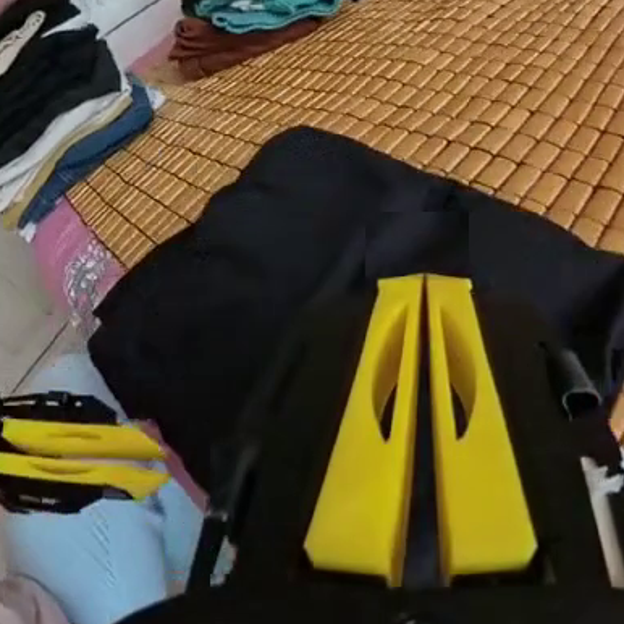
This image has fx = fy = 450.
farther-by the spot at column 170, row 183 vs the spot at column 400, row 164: 8 inches
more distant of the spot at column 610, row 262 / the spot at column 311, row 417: the spot at column 610, row 262
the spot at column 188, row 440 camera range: 14 inches
